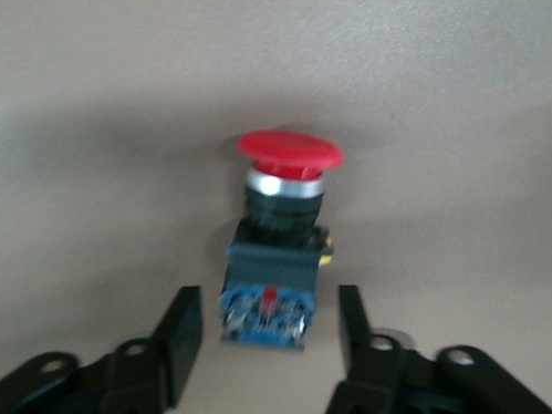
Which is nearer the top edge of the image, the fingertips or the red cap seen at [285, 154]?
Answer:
The red cap seen at [285, 154].
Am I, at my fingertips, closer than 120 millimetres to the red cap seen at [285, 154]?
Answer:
Yes.
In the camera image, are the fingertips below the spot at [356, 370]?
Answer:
No.
